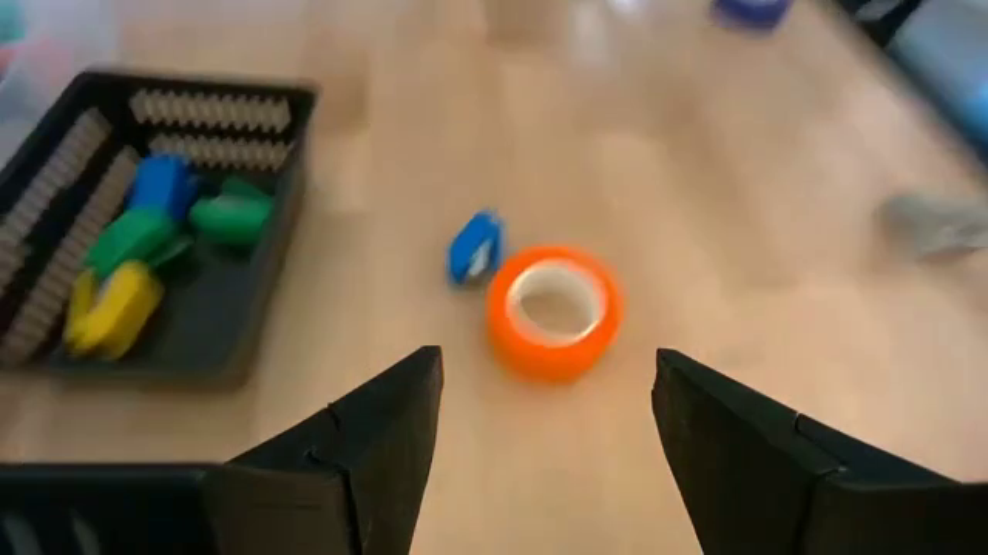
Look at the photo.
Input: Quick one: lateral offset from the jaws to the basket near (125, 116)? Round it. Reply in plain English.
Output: Maybe 20 cm to the left.
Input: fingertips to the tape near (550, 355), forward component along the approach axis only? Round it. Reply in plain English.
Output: Roughly 10 cm.
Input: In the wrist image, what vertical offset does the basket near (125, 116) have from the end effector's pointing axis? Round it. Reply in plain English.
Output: That's 5 cm up, gripper frame.
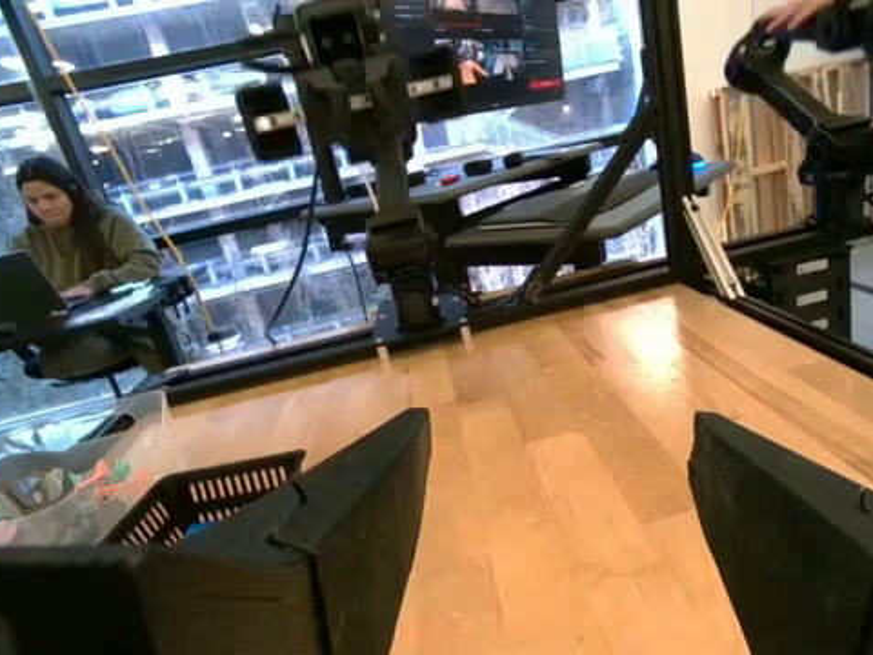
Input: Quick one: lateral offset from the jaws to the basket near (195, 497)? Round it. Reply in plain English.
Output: Maybe 24 cm to the left.
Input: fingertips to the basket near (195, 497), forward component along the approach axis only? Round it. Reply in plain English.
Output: Roughly 27 cm.
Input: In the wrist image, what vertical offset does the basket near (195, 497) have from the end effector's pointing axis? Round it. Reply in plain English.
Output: That's 21 cm down, gripper frame.
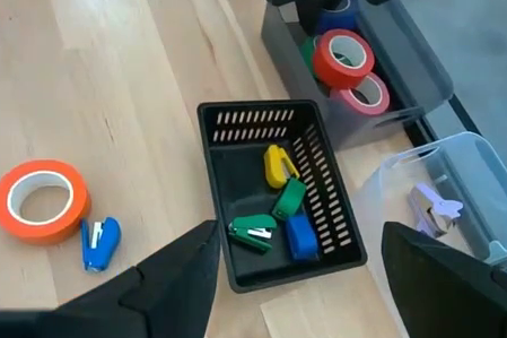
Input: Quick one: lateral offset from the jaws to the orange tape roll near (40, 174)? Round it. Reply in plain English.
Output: Maybe 18 cm to the left.
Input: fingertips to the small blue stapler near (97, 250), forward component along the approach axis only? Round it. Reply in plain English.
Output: Roughly 14 cm.
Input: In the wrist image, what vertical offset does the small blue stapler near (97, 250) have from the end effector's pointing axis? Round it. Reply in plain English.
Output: That's 9 cm down, gripper frame.
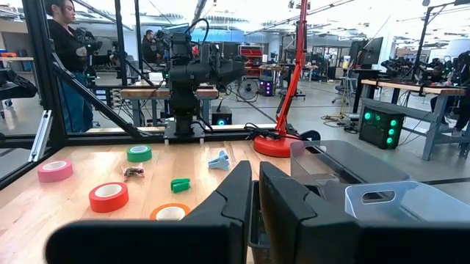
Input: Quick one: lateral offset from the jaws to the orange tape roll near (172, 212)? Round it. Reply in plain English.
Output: Maybe 11 cm to the left.
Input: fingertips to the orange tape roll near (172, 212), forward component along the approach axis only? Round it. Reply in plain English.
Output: Roughly 21 cm.
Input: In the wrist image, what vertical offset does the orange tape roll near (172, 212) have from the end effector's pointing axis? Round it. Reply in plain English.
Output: That's 20 cm down, gripper frame.
